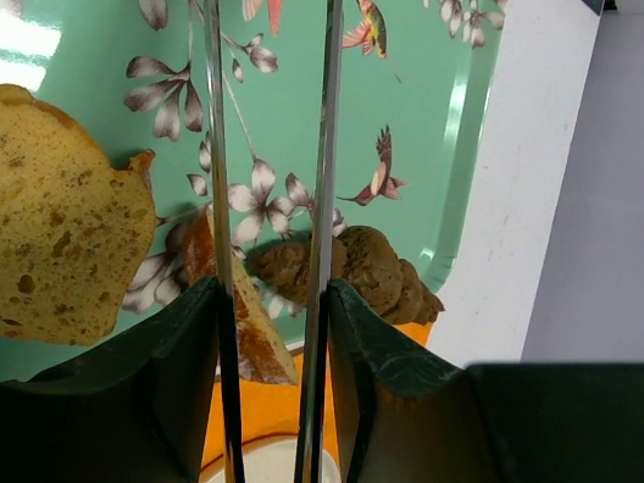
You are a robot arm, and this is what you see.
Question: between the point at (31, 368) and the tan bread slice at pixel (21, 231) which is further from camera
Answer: The point at (31, 368).

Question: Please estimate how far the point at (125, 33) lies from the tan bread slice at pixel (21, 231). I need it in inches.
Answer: 3.6 in.

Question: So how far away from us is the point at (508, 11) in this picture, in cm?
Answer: 43.9 cm.

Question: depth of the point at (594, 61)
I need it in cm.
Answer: 68.2 cm.

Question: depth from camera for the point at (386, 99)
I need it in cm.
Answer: 33.3 cm.

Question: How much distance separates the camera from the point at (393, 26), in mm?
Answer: 319 mm.

